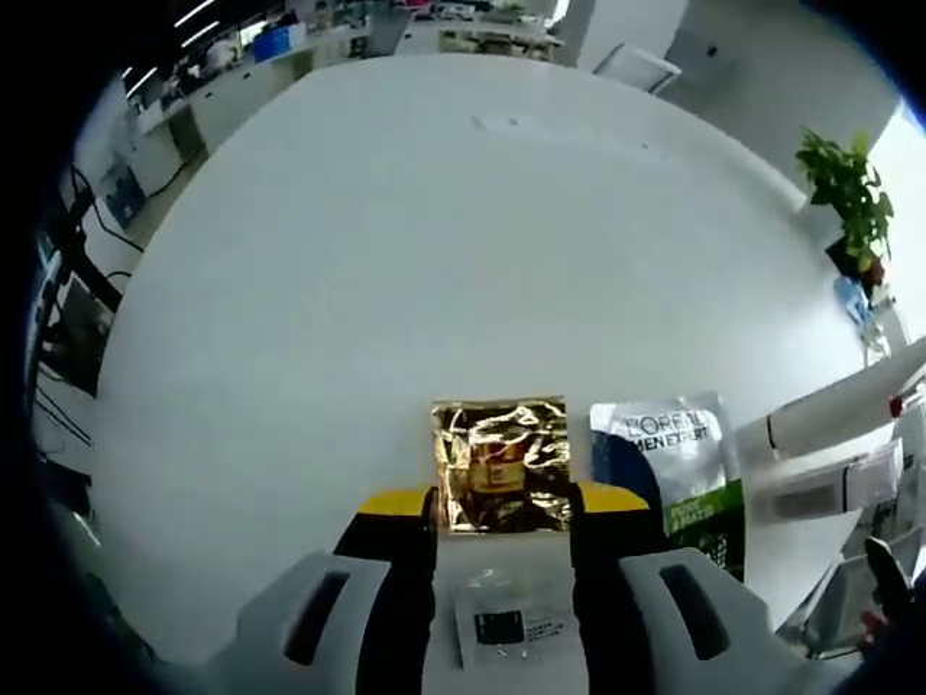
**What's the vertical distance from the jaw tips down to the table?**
approximately 1.7 cm

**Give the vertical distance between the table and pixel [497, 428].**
approximately 1.7 cm

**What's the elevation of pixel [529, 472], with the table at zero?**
approximately 1.8 cm

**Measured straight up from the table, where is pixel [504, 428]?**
approximately 1.7 cm

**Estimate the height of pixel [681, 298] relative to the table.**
approximately 0.0 cm

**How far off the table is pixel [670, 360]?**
approximately 0.0 cm

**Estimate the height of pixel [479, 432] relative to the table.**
approximately 1.6 cm

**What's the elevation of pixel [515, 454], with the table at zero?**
approximately 1.8 cm

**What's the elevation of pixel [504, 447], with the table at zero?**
approximately 1.7 cm

